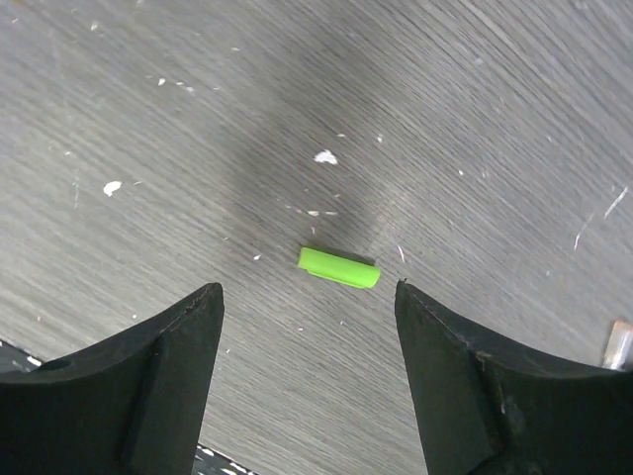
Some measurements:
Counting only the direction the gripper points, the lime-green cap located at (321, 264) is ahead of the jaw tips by 3.7 centimetres.
